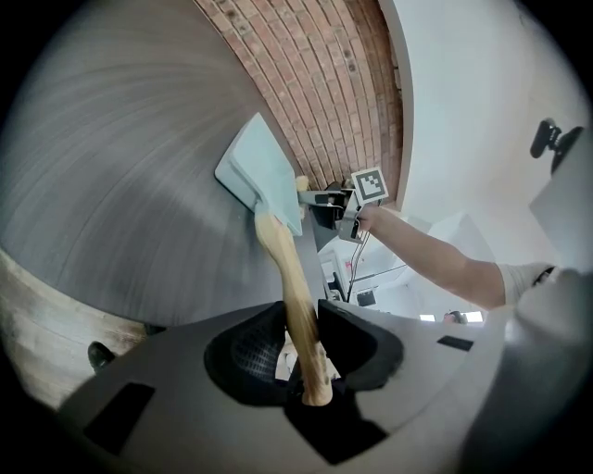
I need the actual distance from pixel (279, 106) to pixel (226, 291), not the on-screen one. 77.4 cm
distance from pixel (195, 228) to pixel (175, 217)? 1.8 cm
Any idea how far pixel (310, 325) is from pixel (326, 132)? 85.1 cm
